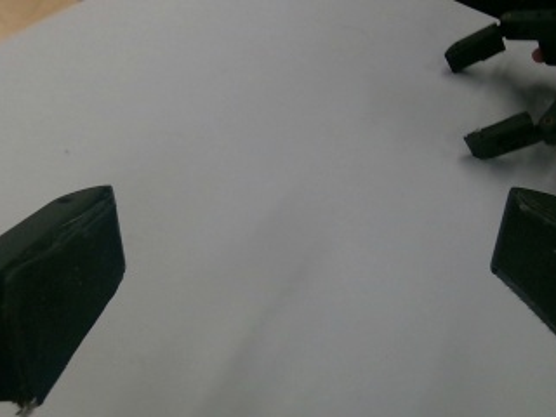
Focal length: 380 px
camera distance difference the spot at (198, 91) vs the spot at (433, 282):
7.1 centimetres.
depth reading for the spot at (372, 282):
21.1 centimetres.
more distant of the spot at (204, 25) / the spot at (138, 303):
The spot at (204, 25).
the spot at (101, 355) observed depth:
18.3 centimetres.
range to the spot at (113, 117):
26.5 centimetres.
